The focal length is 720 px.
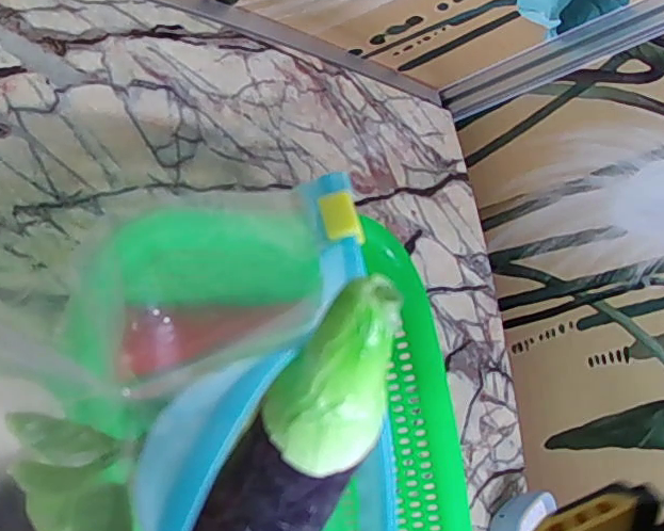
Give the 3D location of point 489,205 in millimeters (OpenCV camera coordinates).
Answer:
(201, -74, 877)

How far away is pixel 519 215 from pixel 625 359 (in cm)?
21.9

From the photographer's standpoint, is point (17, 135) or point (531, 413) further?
point (531, 413)

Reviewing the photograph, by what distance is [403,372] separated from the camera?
0.46m

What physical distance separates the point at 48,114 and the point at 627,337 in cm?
66.4

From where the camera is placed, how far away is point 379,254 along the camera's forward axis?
444 mm

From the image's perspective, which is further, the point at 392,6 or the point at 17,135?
the point at 392,6

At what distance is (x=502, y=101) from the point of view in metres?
0.86

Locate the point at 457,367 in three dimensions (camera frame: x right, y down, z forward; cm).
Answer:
(12.7, 9.8, 69.1)

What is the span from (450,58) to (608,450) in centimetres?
48.7

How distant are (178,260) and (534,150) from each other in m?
0.62

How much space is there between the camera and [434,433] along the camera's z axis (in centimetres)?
45.2

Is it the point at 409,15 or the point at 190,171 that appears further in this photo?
the point at 409,15

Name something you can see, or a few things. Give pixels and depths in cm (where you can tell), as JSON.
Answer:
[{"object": "white-green napa cabbage", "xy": [327, 395], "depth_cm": 11.9}, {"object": "light-blue zipper", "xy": [183, 446]}]

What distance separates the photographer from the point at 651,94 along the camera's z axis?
74.9cm

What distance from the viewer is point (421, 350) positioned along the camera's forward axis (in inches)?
18.04

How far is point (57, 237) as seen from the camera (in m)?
0.37

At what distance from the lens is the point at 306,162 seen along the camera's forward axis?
1.881 feet
